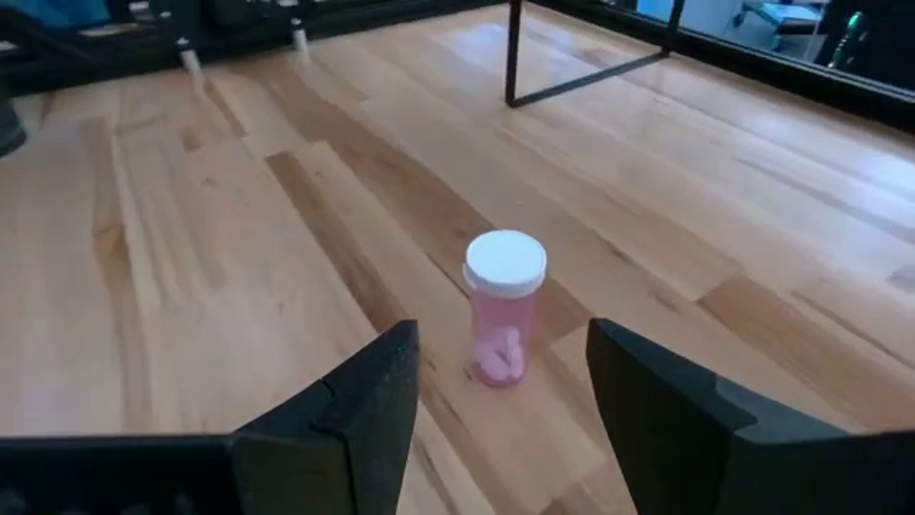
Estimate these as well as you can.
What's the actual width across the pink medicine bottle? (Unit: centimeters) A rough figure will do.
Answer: 2 centimetres
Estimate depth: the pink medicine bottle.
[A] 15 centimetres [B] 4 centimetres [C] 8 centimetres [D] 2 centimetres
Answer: A
